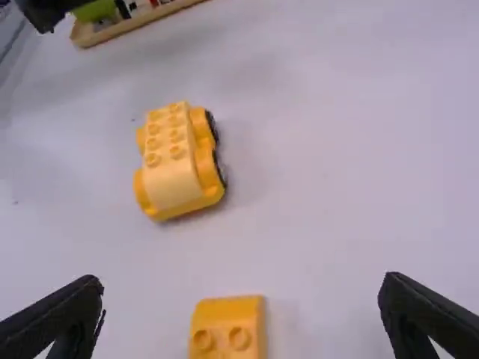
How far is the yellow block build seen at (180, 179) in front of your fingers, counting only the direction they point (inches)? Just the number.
3.7

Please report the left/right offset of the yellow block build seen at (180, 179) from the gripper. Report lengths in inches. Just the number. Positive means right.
-1.5

